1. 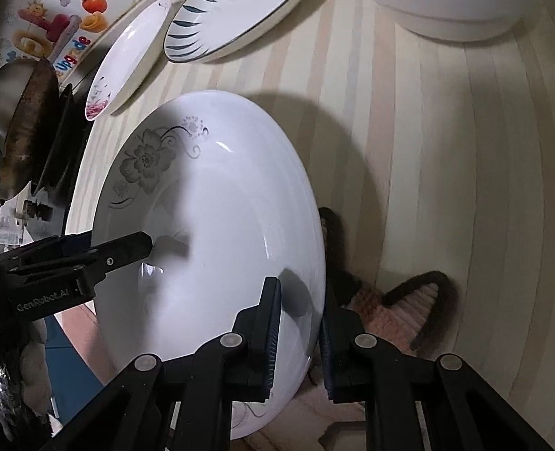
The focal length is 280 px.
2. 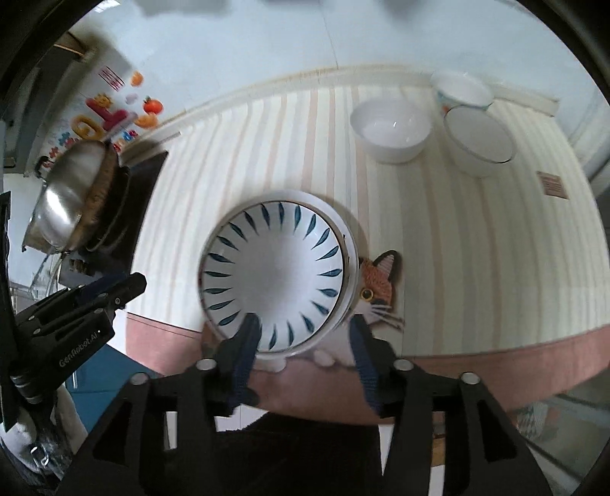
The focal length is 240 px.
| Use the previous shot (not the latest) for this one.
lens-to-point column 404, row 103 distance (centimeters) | 12.3 |
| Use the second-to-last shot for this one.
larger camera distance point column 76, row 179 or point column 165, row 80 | point column 76, row 179 |
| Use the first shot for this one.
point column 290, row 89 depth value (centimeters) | 16.3 |
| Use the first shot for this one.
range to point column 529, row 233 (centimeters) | 8.5 |
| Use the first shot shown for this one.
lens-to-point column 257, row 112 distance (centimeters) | 11.7 |
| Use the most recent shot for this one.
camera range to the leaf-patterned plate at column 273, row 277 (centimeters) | 29.1 |
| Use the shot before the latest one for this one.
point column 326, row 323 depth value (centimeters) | 8.3 |
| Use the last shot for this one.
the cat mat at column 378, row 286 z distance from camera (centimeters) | 27.0 |
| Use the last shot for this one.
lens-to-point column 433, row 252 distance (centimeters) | 25.9 |
